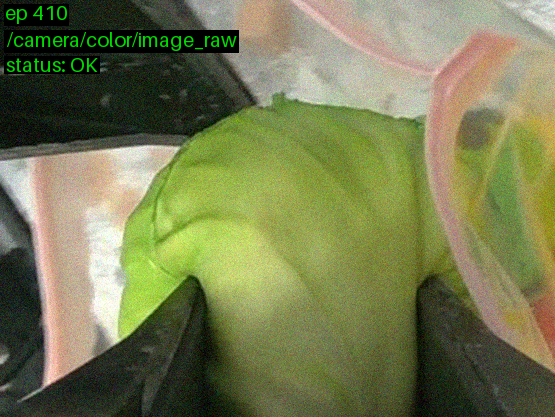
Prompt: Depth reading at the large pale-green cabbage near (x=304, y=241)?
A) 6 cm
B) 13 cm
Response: B)

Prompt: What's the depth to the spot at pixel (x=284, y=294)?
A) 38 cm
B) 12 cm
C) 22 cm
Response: B)

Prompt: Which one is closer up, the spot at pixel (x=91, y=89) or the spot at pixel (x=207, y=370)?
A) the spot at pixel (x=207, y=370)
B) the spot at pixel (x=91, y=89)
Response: A)

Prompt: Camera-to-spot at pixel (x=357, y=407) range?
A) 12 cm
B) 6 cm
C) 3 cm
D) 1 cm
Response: A)

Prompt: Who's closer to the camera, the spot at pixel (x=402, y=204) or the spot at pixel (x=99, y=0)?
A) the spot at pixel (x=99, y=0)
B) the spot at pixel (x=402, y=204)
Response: B)

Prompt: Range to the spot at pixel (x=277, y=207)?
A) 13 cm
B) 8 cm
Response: A)

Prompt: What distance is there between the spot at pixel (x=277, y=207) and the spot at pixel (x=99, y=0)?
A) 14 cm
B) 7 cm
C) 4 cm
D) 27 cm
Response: B)

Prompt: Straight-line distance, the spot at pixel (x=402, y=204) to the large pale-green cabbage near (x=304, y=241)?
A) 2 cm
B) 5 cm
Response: A)

